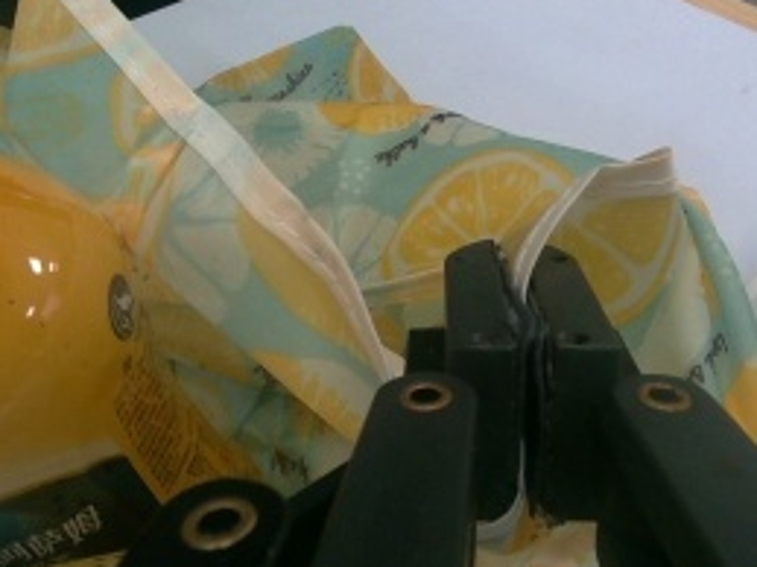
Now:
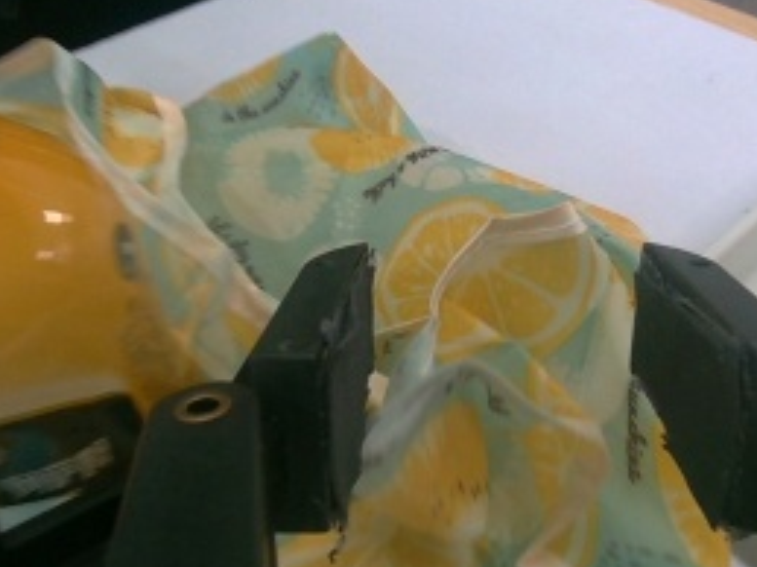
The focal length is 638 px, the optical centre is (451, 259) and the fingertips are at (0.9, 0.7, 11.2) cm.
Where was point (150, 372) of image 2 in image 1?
[147, 429]
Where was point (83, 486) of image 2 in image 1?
[73, 549]
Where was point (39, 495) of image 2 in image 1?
[25, 560]
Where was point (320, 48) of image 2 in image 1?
[334, 42]
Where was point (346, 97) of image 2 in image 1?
[360, 95]
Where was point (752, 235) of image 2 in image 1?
out of view
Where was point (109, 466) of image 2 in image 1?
[97, 531]
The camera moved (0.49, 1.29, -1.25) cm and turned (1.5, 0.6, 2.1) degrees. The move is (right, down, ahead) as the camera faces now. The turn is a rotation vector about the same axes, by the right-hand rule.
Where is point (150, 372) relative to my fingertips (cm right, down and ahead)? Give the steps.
Match in image 1: (147, 429)
Lens distortion: small
With the camera's turn undone = (147, 429) rotated by (-1.5, -0.6, -2.1) degrees = (143, 459)
Parallax in y = 459 - 372 = 87 px
Pixels from centre = 459 - 259 = 200 px
Depth = (focal length * move down - pixels from centre * move ahead) / parallax = (638 * 1.29 - 200 * (-1.25)) / 87 = (823.02 - (-250)) / 87 = 1073.02 / 87 = 12.3 cm
Right of the camera = (x - centre x) * depth / focal length = (150 - 451) * 12.3 / 638 = -5.8 cm
Down from the camera = (y - centre y) * depth / focal length = (372 - 259) * 12.3 / 638 = 2.2 cm
From the fingertips = (right, down, depth) - fingertips = (-5.8, 2.2, 12.3) - (0.9, 0.7, 11.2) = (-6.7, 1.5, 1.1) cm
Between the fingers? no
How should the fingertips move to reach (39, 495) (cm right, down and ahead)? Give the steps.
Match in image 1: (25, 560)
Lens distortion: small
With the camera's turn undone = (25, 560) rotated by (-1.5, -0.6, -2.1) degrees = (21, 599)
Parallax in y = 599 - 495 = 104 px
Pixels from centre = 599 - 259 = 340 px
Depth = (focal length * move down - pixels from centre * move ahead) / parallax = (638 * 1.29 - 340 * (-1.25)) / 104 = (823.02 - (-425)) / 104 = 1248.02 / 104 = 12.0 cm
Right of the camera = (x - centre x) * depth / focal length = (39 - 451) * 12.0 / 638 = -7.7 cm
Down from the camera = (y - centre y) * depth / focal length = (495 - 259) * 12.0 / 638 = 4.4 cm
From the fingertips = (right, down, depth) - fingertips = (-7.7, 4.4, 12.0) - (0.9, 0.7, 11.2) = (-8.6, 3.7, 0.8) cm
Between the fingers? no
